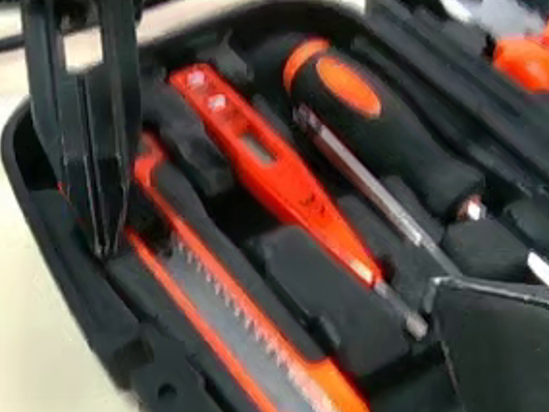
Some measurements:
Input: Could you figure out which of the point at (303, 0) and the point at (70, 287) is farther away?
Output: the point at (303, 0)
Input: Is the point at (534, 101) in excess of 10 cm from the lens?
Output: yep
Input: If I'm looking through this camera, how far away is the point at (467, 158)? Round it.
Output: 25 cm
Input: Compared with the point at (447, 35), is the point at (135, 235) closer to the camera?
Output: yep
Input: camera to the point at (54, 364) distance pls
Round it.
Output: 21 cm
